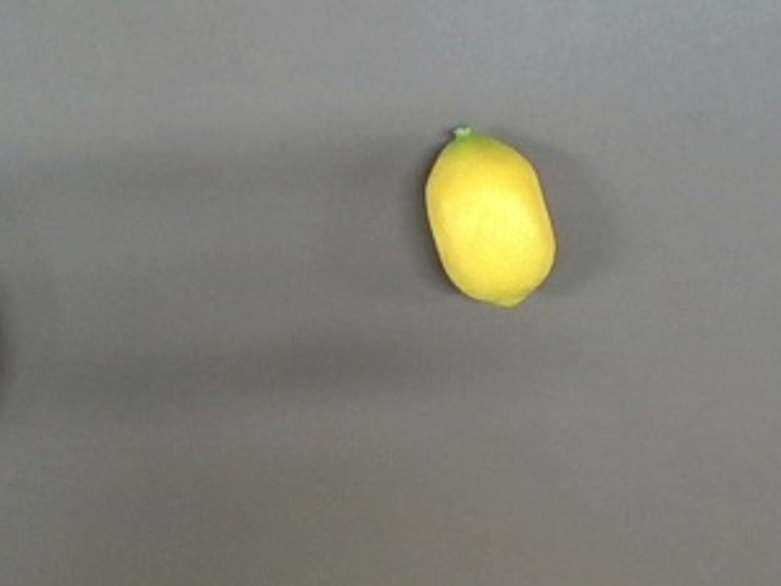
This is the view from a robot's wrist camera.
Input: What would you say the width of the lemon is in mm?
Output: 58
Input: Actual length of the lemon, please. Use mm.
Output: 91
